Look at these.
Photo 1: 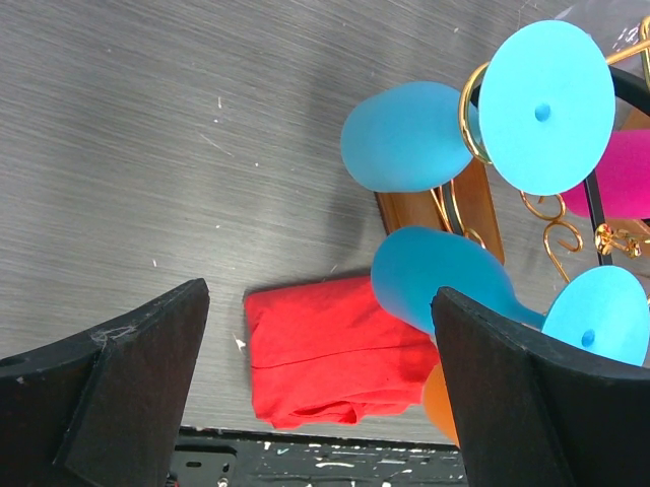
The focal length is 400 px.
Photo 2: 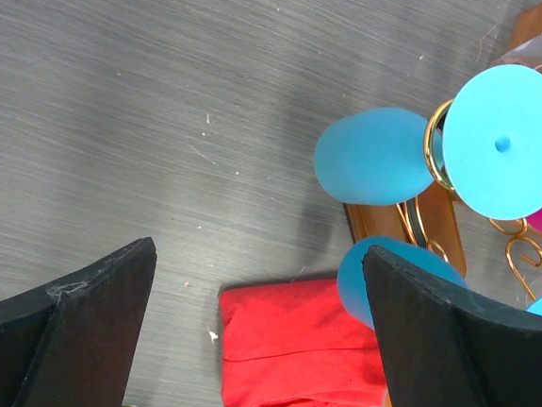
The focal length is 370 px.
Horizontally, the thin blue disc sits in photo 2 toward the right.
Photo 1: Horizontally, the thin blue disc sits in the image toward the right.
